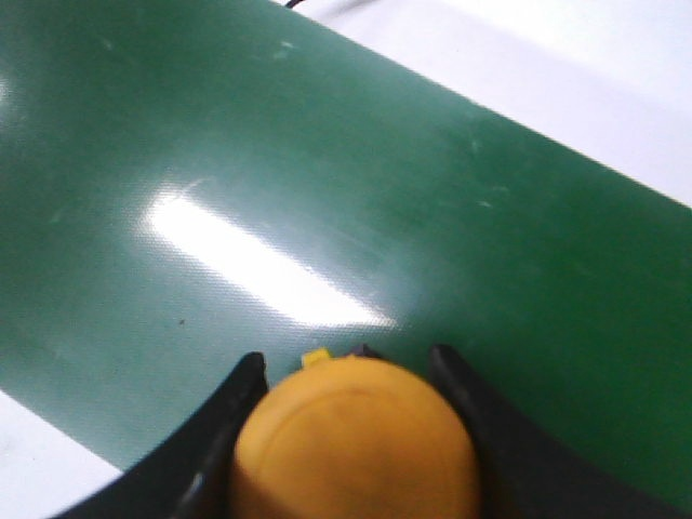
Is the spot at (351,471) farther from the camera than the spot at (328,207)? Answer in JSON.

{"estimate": false}

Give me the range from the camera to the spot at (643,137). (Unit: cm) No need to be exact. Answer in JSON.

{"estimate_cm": 24}

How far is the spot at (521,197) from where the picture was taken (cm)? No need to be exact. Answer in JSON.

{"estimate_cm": 16}

